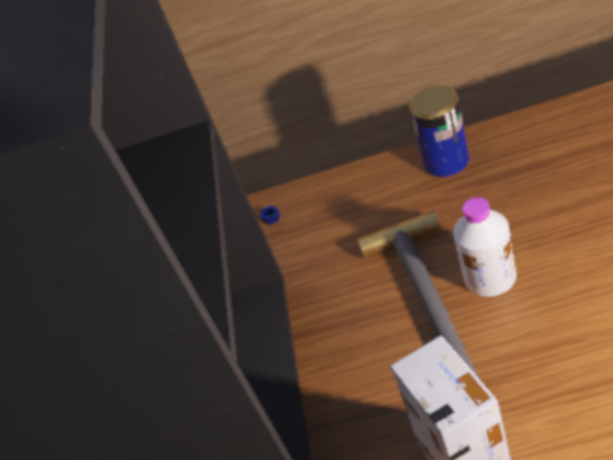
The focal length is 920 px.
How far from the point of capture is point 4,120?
64.2cm

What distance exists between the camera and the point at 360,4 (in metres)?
1.592

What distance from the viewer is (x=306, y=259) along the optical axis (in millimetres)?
1313

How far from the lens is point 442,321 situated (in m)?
1.150

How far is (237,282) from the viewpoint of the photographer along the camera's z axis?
50.12 inches

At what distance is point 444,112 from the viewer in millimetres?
1261

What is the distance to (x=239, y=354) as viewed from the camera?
1.209 metres

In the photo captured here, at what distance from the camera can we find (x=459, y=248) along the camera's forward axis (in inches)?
45.16

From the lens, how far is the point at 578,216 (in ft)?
4.057
